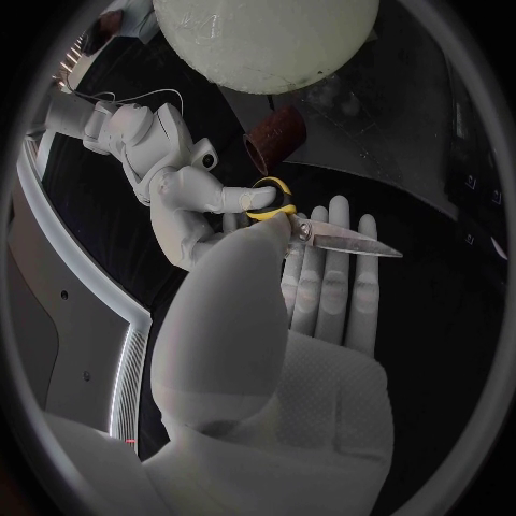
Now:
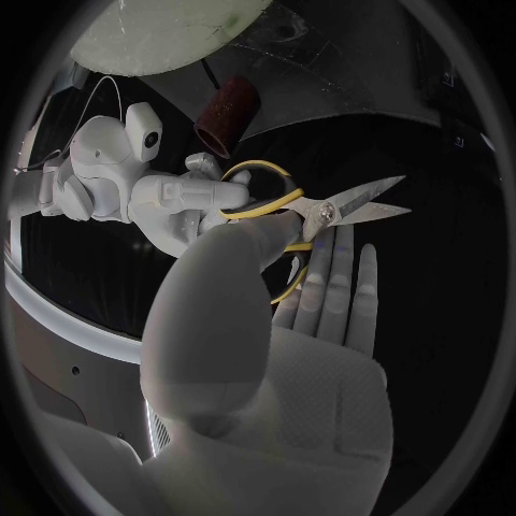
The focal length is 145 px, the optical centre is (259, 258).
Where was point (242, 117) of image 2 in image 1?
[287, 146]
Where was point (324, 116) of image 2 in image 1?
[357, 174]
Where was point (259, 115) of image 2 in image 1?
[302, 148]
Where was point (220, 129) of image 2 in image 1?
[266, 149]
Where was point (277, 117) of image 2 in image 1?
[317, 158]
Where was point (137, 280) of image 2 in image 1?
[148, 242]
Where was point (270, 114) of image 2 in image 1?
[312, 152]
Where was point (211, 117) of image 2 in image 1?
[260, 135]
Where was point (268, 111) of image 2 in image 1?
[310, 148]
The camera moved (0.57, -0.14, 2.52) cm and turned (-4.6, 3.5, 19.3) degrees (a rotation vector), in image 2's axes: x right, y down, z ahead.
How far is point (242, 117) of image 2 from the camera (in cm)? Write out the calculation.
In image 1: (287, 146)
Lens distortion: too large to triangulate
Depth ~ 20.7 cm
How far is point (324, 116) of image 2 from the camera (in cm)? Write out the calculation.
In image 1: (357, 174)
Lens distortion: too large to triangulate
Depth ~ 16.8 cm
